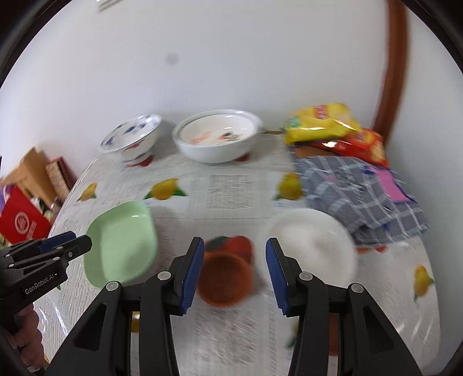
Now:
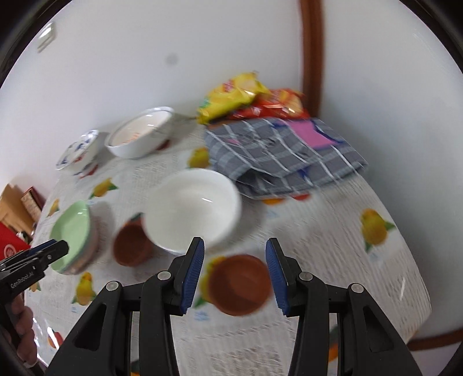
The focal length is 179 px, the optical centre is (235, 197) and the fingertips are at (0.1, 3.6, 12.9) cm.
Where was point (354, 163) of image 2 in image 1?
[422, 225]
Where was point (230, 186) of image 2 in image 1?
[347, 238]
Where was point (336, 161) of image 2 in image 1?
[408, 220]
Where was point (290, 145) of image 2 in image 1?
[377, 195]
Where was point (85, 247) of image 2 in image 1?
[150, 269]
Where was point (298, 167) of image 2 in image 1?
[384, 221]
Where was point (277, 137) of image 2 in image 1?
[366, 184]
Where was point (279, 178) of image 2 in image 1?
[370, 229]
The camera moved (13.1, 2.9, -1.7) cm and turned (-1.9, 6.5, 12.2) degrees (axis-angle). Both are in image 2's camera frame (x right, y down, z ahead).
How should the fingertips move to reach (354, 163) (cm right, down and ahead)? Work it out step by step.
Same point in image 1: (422, 225)
Lens distortion: too large to triangulate
Estimated depth ≈ 24.4 cm
Right of the camera ≈ 19.8 cm
Down from the camera ≈ -5.6 cm
From the fingertips = (right, down, depth) − fingertips = (19.8, -5.6, 24.4) − (0.1, 3.6, 12.9) = (19.7, -9.2, 11.5) cm
Between the fingers? no
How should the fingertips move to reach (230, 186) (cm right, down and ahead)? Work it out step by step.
Same point in image 1: (347, 238)
Lens distortion: too large to triangulate
Estimated depth ≈ 22.1 cm
Right of the camera = (x − centre x) × depth ÷ focal length = (230 − 235) × 22.1 ÷ 179 = -0.6 cm
Down from the camera = (y − centre y) × depth ÷ focal length = (186 − 197) × 22.1 ÷ 179 = -1.4 cm
From the fingertips = (right, down, depth) − fingertips = (-0.6, -1.4, 22.1) − (0.1, 3.6, 12.9) = (-0.7, -5.0, 9.2) cm
Between the fingers? no
